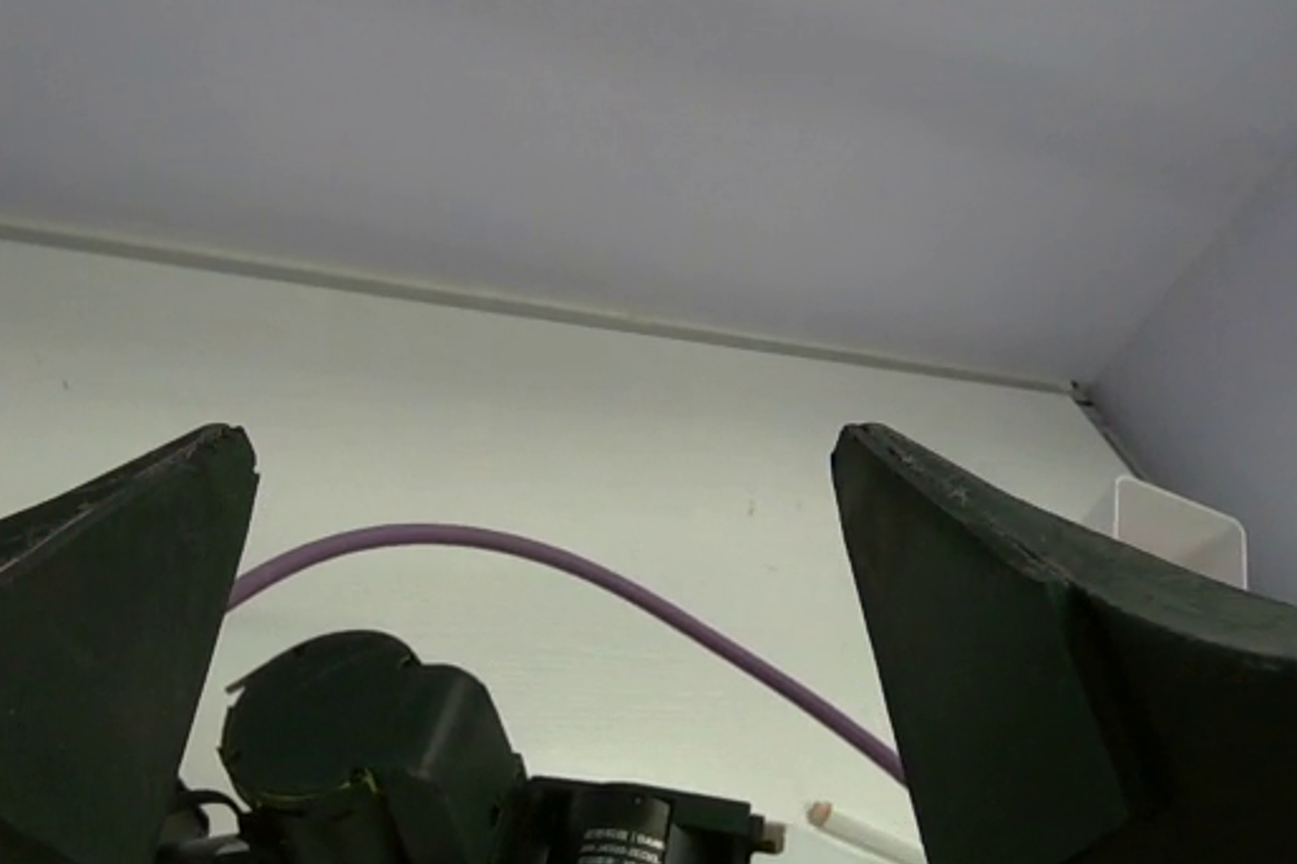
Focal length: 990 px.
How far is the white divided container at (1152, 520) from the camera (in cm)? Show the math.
True size ≈ 10.3 cm
Edges: (1100, 499), (1245, 557)
Apparent size = √((1245 − 1100)² + (557 − 499)²) = 156 px
Distance = focal length × true size ÷ apparent size = 990 × 10.3 ÷ 156 = 65.4 cm
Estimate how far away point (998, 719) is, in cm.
9.5
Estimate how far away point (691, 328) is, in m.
0.902
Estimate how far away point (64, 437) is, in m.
0.571
